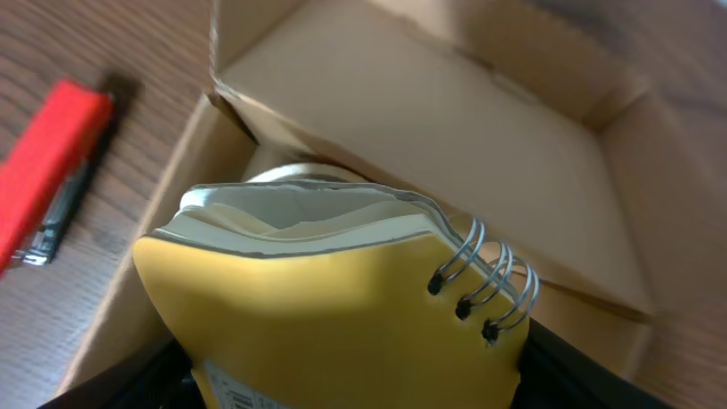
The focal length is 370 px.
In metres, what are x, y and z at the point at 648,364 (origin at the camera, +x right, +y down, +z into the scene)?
(0.208, 0.116, 0.264)

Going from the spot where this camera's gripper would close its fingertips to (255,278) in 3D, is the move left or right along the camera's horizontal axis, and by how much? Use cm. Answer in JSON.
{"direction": "left", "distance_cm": 1.9}

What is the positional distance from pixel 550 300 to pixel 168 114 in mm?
240

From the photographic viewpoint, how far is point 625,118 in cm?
21.7

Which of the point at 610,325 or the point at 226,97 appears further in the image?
the point at 610,325

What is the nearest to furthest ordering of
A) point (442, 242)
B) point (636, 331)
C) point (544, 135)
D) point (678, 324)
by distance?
1. point (442, 242)
2. point (636, 331)
3. point (544, 135)
4. point (678, 324)

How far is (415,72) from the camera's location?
0.610 ft

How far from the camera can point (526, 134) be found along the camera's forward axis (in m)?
0.197

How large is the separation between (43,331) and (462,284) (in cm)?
24.9

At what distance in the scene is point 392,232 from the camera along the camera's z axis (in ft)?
0.218

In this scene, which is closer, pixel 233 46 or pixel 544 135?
pixel 233 46

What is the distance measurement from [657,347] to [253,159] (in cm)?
31.0

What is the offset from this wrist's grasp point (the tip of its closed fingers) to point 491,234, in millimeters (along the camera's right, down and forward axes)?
(50, -23, 44)

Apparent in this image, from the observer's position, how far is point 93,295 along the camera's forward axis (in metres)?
0.210

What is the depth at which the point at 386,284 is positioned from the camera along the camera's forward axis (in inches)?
2.63

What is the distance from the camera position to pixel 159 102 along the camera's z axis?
21.3 centimetres

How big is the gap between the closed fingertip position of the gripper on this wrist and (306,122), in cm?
7.5

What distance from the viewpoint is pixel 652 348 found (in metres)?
0.264

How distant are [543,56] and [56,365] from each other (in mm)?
335

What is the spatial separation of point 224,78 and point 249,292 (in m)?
0.086

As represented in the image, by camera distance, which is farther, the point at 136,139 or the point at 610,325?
the point at 136,139

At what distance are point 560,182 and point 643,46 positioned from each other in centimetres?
16.3

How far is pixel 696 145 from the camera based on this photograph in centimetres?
26.6

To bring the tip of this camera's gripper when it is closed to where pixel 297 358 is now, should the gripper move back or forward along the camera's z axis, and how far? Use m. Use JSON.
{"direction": "back", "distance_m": 0.023}

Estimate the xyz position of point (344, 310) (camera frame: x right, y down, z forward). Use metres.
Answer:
(-0.003, 0.020, 0.068)

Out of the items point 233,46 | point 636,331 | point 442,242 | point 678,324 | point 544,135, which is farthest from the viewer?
point 678,324

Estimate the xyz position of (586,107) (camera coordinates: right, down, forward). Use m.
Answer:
(0.141, -0.060, 0.228)
